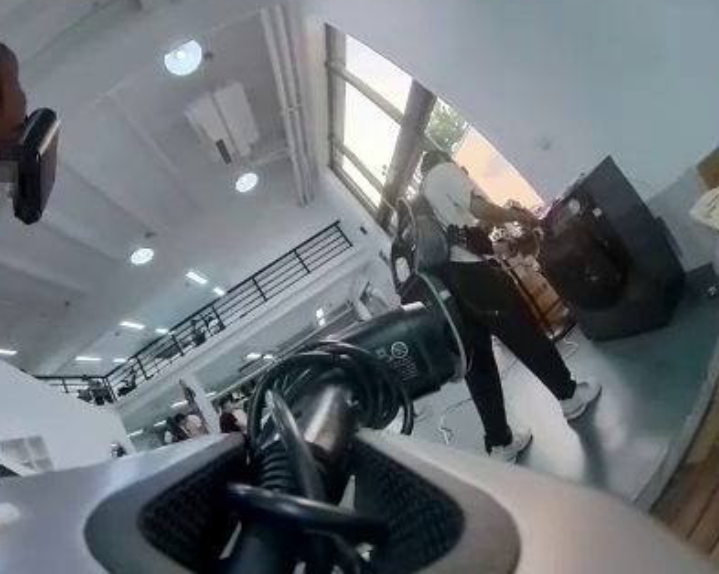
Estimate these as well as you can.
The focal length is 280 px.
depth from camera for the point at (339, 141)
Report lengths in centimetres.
Roughly 519.1 cm.
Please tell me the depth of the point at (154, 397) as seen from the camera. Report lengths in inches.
Looks like 200.5 in.
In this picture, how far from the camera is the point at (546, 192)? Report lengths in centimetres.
Maybe 212.6 cm.
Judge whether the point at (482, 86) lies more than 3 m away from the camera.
no
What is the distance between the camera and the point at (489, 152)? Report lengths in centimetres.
271.2 cm, roughly.
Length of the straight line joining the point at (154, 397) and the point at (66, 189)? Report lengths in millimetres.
Close to 4967 mm.
